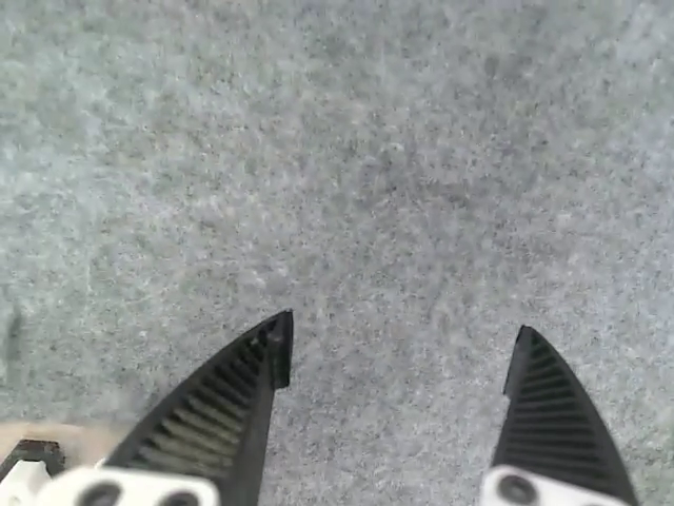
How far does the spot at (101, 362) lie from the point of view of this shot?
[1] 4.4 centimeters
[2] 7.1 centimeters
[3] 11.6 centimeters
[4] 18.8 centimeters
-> 4
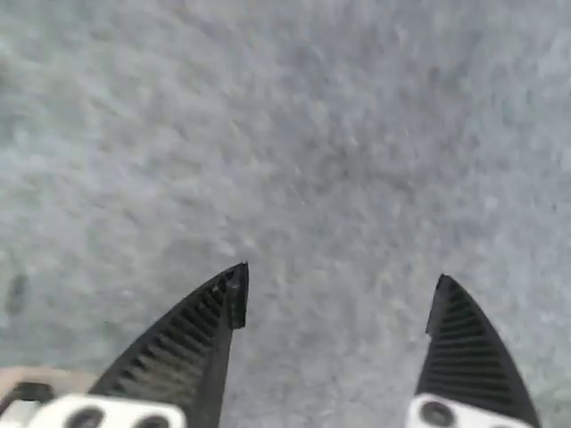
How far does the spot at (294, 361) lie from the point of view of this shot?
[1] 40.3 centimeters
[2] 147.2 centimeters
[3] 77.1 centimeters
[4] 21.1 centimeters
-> 4
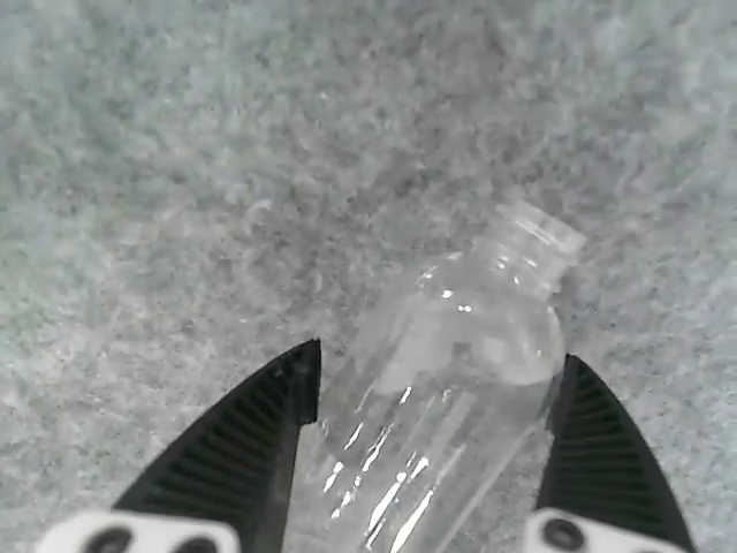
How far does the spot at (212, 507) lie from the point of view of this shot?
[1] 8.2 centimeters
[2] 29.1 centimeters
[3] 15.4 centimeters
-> 1
